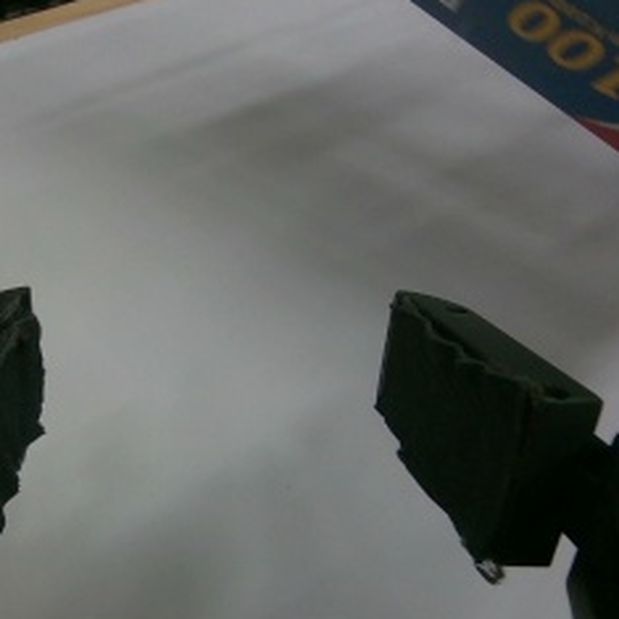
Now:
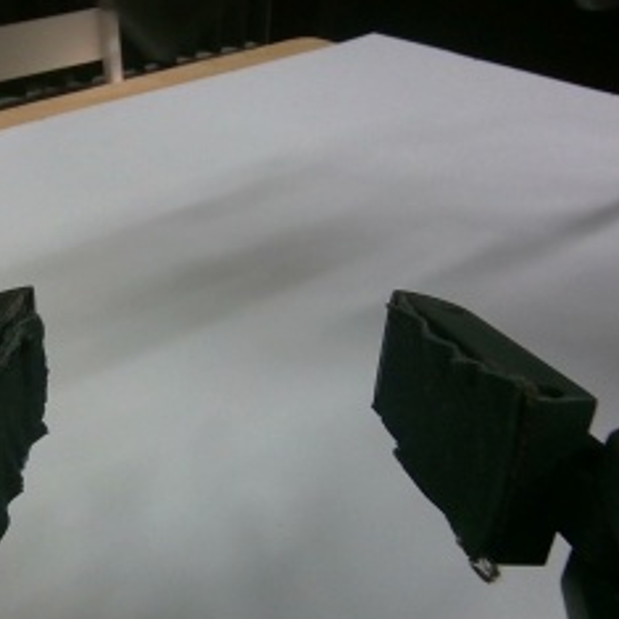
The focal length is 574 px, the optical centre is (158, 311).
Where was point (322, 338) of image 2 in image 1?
[336, 281]
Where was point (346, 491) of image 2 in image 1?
[366, 455]
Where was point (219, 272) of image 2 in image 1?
[220, 208]
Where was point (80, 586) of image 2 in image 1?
[74, 570]
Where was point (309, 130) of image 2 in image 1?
[315, 44]
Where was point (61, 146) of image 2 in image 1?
[41, 69]
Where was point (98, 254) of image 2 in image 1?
[85, 191]
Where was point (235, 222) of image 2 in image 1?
[236, 151]
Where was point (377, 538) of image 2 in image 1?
[402, 508]
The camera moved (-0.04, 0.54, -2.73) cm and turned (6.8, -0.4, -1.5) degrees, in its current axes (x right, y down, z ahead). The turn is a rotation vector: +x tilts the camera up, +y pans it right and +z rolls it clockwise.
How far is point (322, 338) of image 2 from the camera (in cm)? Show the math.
Same point in image 1: (336, 281)
Lens distortion: small
Corrected for the turn = (336, 281) rotated by (-6.8, 0.4, 1.5) degrees = (340, 354)
Disparity in x = 340 - 322 = 18 px
Pixels from centre = 340 - 158 = 182 px
Depth = (focal length · move right - pixels from centre · move ahead) / disparity = (574 · (-0.04) - 182 · (-2.73)) / 18 = (-22.96 - (-496.86)) / 18 = 473.9 / 18 = 26.3 cm
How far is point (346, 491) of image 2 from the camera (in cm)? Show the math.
Same point in image 1: (366, 455)
Lens distortion: small
Corrected for the turn = (366, 455) rotated by (-6.8, 0.4, 1.5) degrees = (374, 536)
Disparity in y = 536 - 491 = 45 px
Pixels from centre = 536 - 311 = 225 px
Depth = (focal length · move down - pixels from centre · move ahead) / disparity = (574 · 0.54 - 225 · (-2.73)) / 45 = (309.96 - (-614.25)) / 45 = 924.21 / 45 = 20.5 cm
